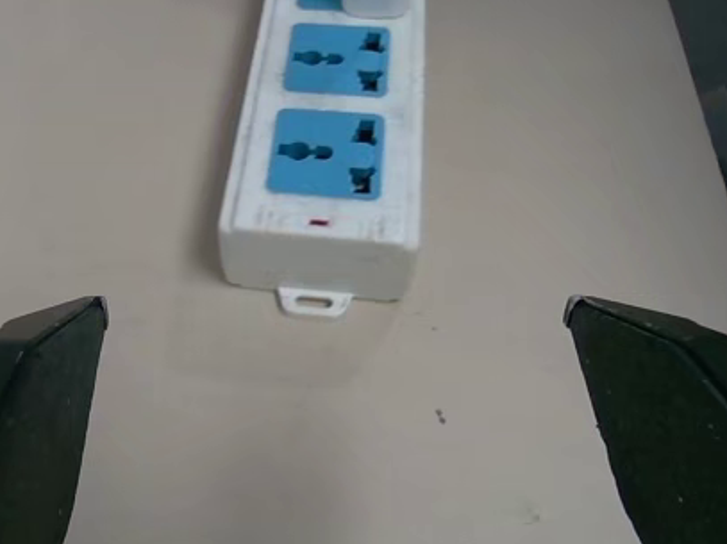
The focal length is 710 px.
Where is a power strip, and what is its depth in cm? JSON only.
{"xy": [322, 207], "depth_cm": 19.7}
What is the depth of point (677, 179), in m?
0.234
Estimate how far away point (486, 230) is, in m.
0.228
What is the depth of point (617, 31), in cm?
27.2
